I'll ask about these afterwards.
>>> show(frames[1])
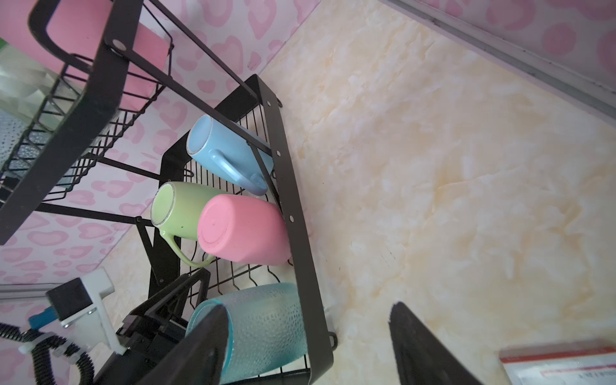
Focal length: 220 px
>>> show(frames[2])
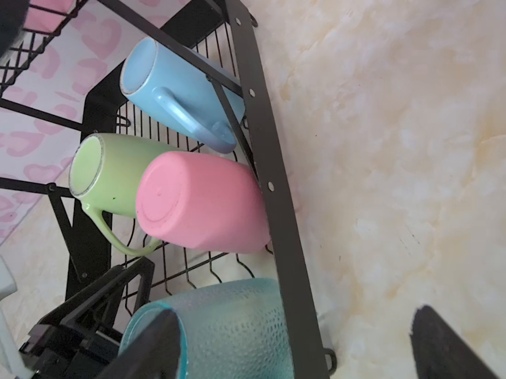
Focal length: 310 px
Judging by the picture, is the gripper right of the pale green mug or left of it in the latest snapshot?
right
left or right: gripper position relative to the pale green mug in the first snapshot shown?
right
